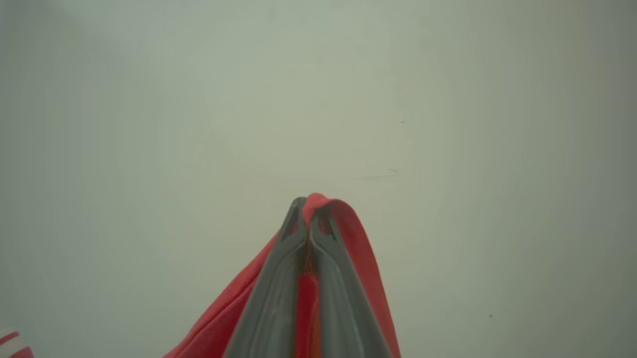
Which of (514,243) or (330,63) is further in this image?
(330,63)

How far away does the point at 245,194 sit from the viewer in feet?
1.828

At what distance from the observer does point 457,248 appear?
0.485 metres

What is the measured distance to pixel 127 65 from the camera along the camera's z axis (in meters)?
0.564

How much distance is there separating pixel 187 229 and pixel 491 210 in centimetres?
64.7

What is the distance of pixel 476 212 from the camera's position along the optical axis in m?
0.471

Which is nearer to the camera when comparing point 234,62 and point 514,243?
point 514,243

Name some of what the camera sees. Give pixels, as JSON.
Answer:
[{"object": "cloth", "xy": [358, 238]}]

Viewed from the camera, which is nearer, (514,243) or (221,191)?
(514,243)

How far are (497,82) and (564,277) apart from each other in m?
0.401

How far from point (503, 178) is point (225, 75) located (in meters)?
0.633

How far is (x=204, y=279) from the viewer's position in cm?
55.2

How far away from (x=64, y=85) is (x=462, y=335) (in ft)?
3.415

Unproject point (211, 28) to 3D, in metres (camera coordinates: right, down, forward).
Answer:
(-0.257, -0.401, 0.561)

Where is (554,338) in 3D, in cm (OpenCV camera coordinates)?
(44.5, 26.7, 43.7)

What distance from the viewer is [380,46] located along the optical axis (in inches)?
20.56

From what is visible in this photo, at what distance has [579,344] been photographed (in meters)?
0.426

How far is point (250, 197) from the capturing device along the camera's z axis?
0.556 meters
